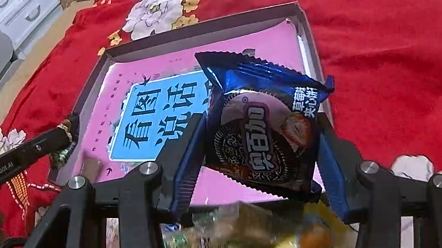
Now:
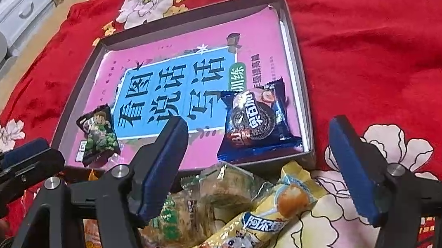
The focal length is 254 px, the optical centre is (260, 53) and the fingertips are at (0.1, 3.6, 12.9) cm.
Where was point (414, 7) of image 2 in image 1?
[438, 22]
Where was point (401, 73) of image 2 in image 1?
[426, 96]
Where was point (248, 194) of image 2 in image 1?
[267, 234]
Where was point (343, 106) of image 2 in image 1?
[366, 133]
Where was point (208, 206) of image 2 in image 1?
[222, 244]
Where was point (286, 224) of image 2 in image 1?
out of view
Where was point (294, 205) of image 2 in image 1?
[316, 244]
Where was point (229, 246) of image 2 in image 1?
out of view
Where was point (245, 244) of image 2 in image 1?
out of view
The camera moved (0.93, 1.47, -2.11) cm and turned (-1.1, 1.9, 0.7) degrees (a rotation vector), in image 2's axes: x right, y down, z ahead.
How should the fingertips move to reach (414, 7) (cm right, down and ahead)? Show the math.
In image 1: (438, 22)
Lens distortion: too large to triangulate
Depth by eye: about 26.7 cm
Right of the camera: about 19.1 cm
Down from the camera: about -5.8 cm
Offset = (right, down, depth) - fingertips = (19.1, -5.8, 26.7) - (0.1, 3.6, 12.9) = (19.0, -9.4, 13.8) cm
Would the fingertips close on that exact spot? no
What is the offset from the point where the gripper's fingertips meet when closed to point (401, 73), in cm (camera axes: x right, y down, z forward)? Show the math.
In image 1: (426, 96)
Lens distortion: too large to triangulate
Depth by eye: about 22.6 cm
Right of the camera: about 14.2 cm
Down from the camera: about 2.0 cm
Offset = (right, down, depth) - fingertips = (14.2, 2.0, 22.6) - (0.1, 3.6, 12.9) = (14.1, -1.6, 9.7) cm
Would the fingertips close on that exact spot? no
